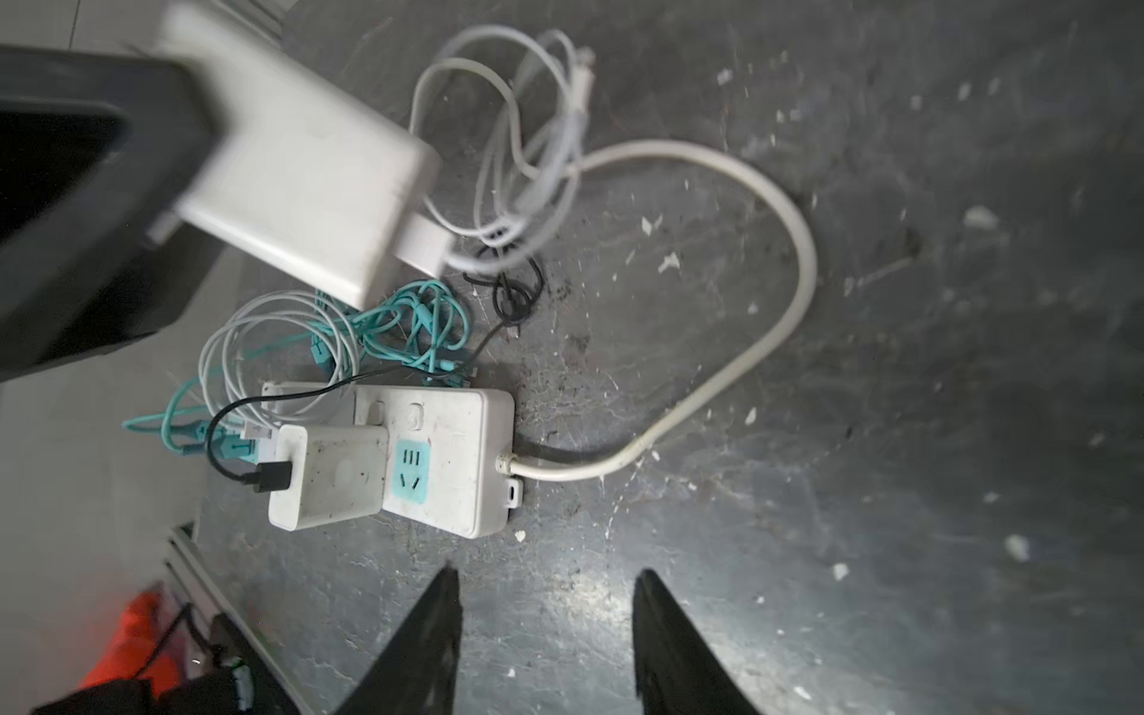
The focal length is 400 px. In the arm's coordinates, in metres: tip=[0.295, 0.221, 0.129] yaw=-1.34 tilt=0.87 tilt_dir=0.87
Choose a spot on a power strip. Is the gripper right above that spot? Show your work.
Power strip: at (438, 482)
Where the gripper would land: (683, 512)
Error right in the picture ≈ -0.136 m
Error up in the picture ≈ 0.008 m
Picture right, in the arm's axes = (cos(yaw), sin(yaw)) = (cos(-1.34), sin(-1.34)) = (0.229, -0.973)
Picture up, in the arm's axes = (-sin(yaw), cos(yaw)) = (0.973, 0.229)
Move = error right * picture right + error up * picture up = -0.136 * (0.229, -0.973) + 0.008 * (0.973, 0.229) = (-0.023, 0.134) m
Target = tip + move = (0.295, 0.221) + (-0.023, 0.134) = (0.272, 0.355) m
Distance to move = sqrt((-0.023)^2 + 0.134^2) = 0.136 m
Lined up (within 0.02 m)? 0.136 >= 0.02, so no
